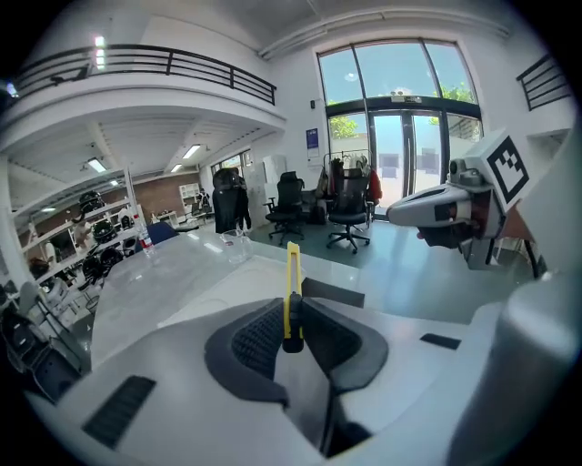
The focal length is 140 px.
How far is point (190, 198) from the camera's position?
447.3 cm

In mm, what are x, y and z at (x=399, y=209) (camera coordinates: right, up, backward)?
(142, 31, -151)

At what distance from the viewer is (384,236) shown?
85.36 inches

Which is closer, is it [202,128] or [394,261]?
[394,261]

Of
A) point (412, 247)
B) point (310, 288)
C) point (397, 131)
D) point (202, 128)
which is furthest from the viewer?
point (202, 128)

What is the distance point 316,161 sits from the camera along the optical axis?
2978 millimetres

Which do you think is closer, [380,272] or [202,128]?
[380,272]

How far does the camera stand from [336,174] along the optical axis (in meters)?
2.597

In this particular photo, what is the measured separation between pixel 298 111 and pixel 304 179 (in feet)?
5.634

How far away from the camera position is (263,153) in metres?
3.673

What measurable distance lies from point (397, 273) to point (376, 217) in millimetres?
2025

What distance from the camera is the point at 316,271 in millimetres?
391

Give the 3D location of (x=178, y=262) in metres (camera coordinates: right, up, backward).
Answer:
(-0.479, -0.125, -0.485)

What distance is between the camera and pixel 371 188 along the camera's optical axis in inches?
96.30

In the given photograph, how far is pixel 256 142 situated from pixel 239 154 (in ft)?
3.277

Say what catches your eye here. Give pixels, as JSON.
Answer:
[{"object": "utility knife", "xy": [293, 278]}]

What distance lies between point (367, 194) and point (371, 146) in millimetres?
1092

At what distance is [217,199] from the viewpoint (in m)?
0.970
